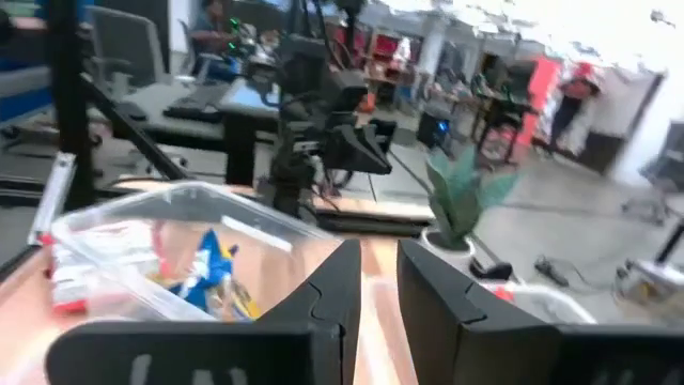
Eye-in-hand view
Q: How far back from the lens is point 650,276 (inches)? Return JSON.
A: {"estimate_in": 86.1}
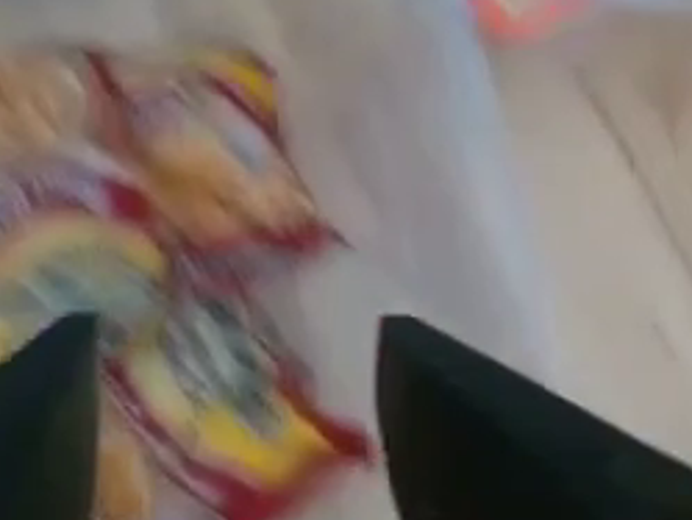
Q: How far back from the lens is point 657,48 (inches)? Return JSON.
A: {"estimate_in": 15.9}
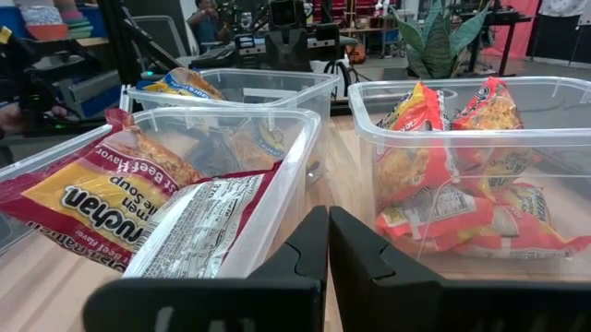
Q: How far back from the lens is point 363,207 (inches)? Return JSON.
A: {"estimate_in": 15.3}
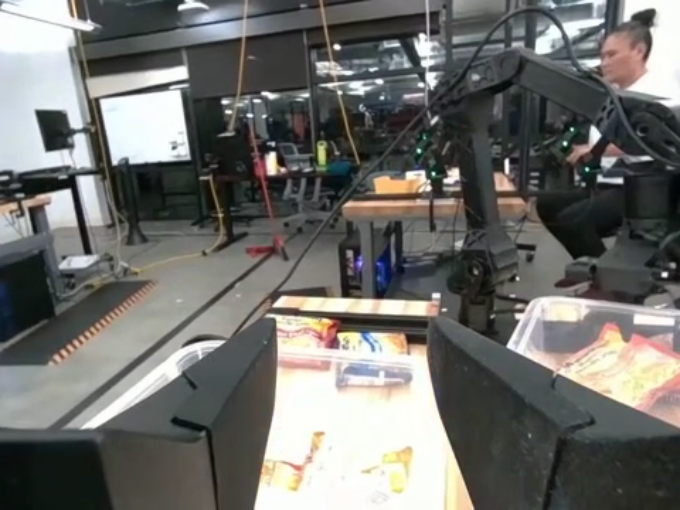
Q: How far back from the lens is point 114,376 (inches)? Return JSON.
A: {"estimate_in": 94.5}
